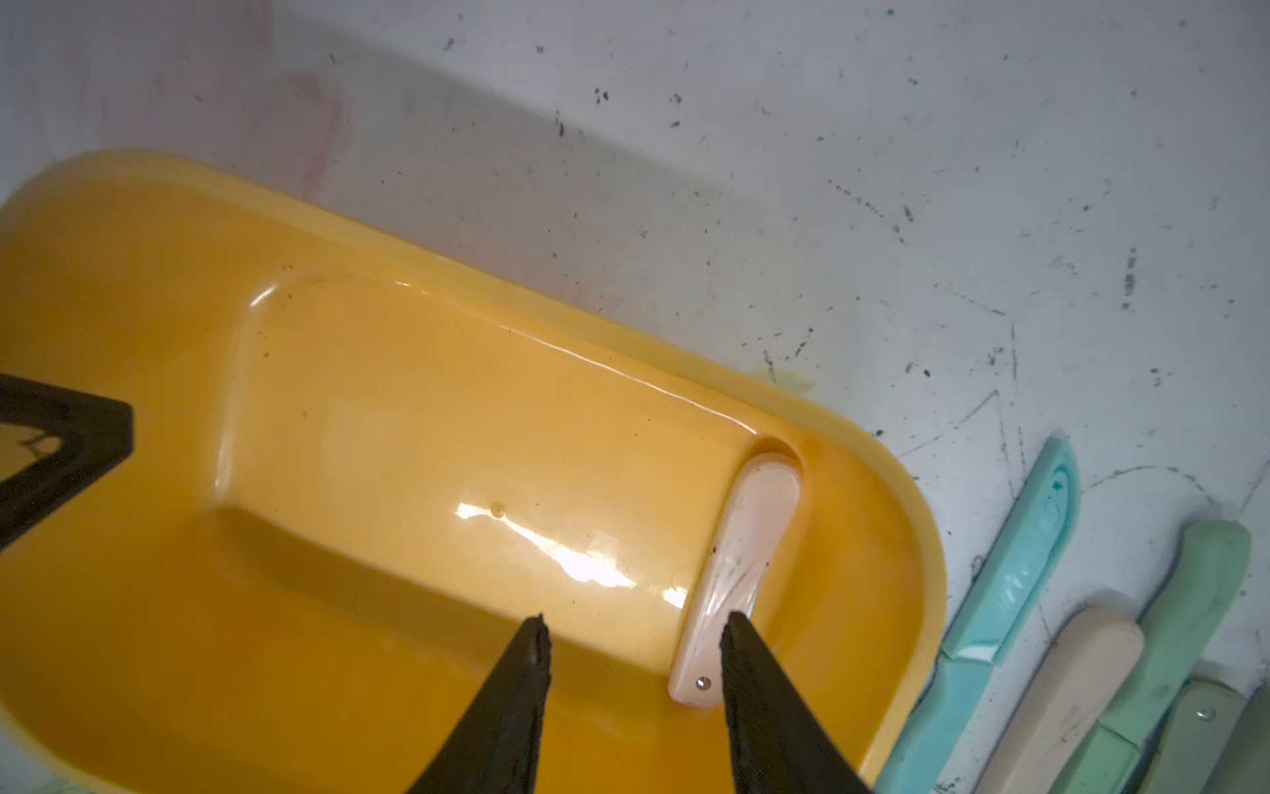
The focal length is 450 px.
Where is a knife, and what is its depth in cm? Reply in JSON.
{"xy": [741, 572], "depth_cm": 16.5}
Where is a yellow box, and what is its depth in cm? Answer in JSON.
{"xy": [413, 413], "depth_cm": 16.9}
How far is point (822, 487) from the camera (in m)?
0.157
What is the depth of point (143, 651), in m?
0.146
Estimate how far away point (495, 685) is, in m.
0.074
